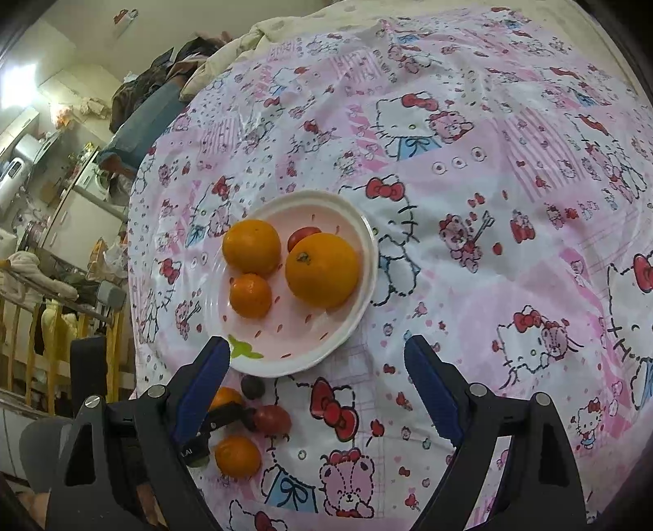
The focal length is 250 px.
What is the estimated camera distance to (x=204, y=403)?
7.6cm

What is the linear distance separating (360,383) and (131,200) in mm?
555

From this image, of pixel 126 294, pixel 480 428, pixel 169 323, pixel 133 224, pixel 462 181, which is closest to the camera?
pixel 480 428

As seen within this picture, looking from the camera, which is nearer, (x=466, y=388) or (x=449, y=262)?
(x=466, y=388)

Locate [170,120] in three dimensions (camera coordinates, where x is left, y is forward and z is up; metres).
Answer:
(0.444, 0.539, 0.424)

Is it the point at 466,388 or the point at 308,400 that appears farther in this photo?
the point at 308,400

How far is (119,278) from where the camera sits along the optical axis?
1.534 m

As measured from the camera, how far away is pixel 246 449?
0.576 feet

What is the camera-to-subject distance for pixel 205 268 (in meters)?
0.305

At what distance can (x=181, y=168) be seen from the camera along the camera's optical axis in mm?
447

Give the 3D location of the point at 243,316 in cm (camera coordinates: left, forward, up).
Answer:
(8.3, 23.9, -5.1)

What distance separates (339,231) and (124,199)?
862mm

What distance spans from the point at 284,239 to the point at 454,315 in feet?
0.650

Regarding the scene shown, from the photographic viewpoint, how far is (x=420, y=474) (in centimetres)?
12.3

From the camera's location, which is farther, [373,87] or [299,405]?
[373,87]

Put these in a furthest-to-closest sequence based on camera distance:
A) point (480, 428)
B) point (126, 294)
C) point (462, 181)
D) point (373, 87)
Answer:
point (126, 294)
point (373, 87)
point (462, 181)
point (480, 428)

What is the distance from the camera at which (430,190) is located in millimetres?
214

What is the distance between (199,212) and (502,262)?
0.413m

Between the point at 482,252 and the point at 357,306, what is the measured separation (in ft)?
0.380

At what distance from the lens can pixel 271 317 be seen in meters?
0.251

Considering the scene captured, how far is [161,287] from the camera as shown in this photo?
0.316m

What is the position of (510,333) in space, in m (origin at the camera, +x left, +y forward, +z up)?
(-0.136, 0.145, -0.048)

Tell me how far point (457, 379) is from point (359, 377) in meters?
0.121
